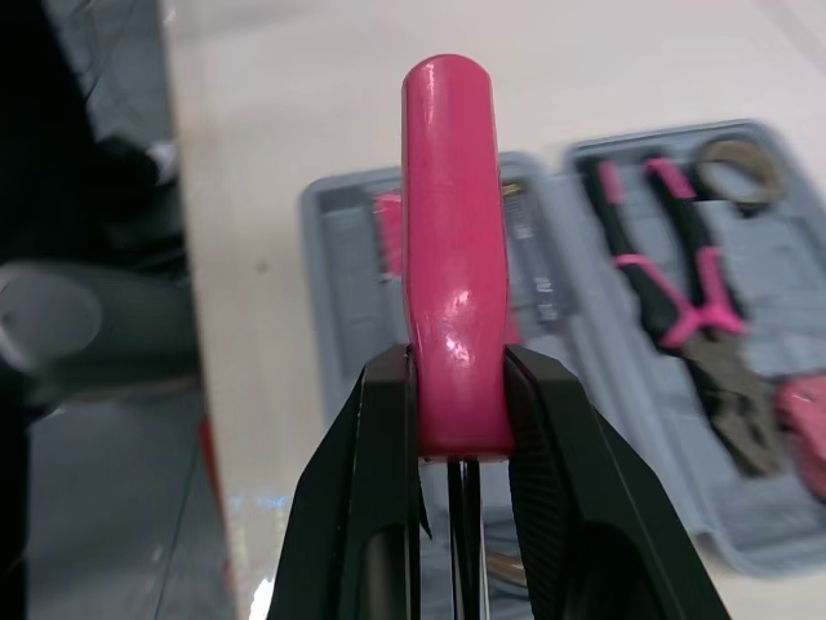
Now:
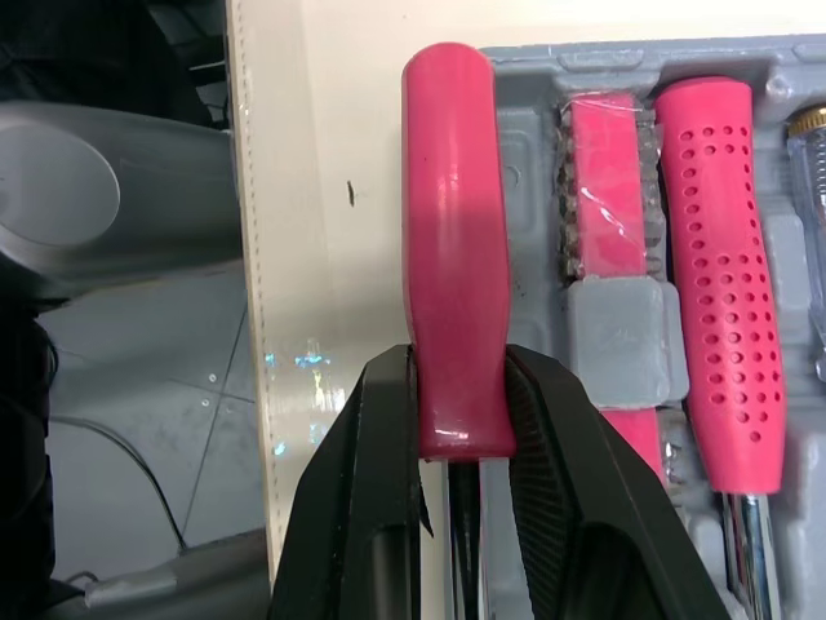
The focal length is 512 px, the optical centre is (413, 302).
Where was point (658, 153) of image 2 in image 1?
hidden
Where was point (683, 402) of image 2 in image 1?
hidden
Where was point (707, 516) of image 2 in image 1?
hidden
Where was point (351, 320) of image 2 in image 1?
[280, 306]
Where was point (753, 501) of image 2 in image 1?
hidden
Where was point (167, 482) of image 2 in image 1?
out of view
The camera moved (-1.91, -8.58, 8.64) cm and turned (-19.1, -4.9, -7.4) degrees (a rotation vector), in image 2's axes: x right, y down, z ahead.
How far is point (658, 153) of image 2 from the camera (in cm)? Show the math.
Match in image 1: hidden, so can't triangulate
Estimated depth: about 12.4 cm
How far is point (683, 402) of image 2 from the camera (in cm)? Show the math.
Match in image 1: hidden, so can't triangulate
Estimated depth: about 12.1 cm
